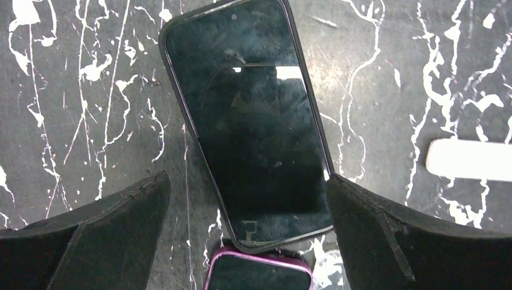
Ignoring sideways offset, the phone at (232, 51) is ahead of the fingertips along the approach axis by 2.0 inches.
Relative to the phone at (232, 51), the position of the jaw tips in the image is lower.
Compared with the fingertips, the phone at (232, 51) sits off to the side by 0.3 inches left.
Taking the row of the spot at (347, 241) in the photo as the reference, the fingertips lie above it.
